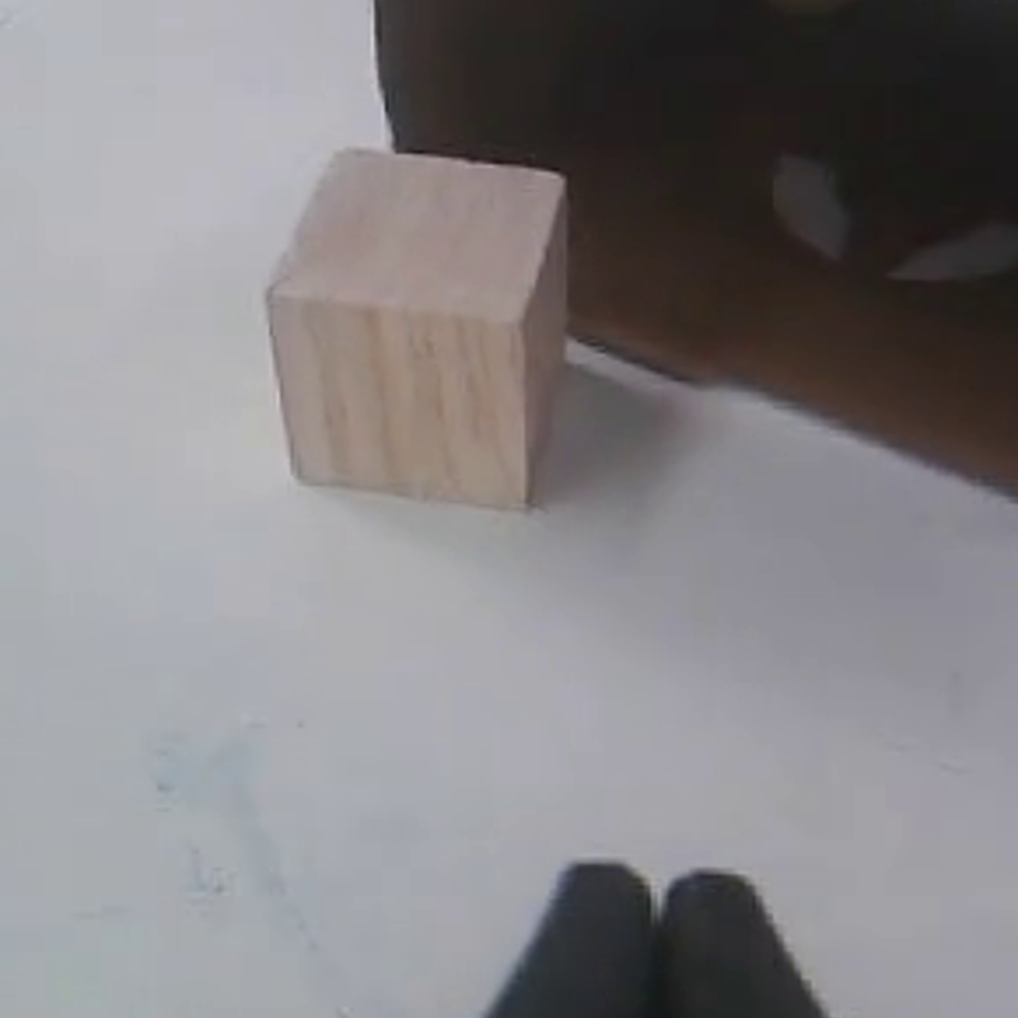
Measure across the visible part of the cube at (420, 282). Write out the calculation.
Physical size ≈ 8.2 cm
Edge pixels: (397, 494), (434, 160)
Apparent size = √((434 − 397)² + (494 − 160)²) = 336 px
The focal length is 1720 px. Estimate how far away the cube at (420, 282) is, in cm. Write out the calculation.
Depth = focal length × physical size / apparent size = 1720 × 8.2 / 336 = 42.0 cm
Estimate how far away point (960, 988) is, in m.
0.345
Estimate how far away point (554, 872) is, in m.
0.359
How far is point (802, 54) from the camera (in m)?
0.568
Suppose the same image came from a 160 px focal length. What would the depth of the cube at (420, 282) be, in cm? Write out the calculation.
Depth = focal length × physical size / apparent size = 160 × 8.2 / 336 = 3.9 cm
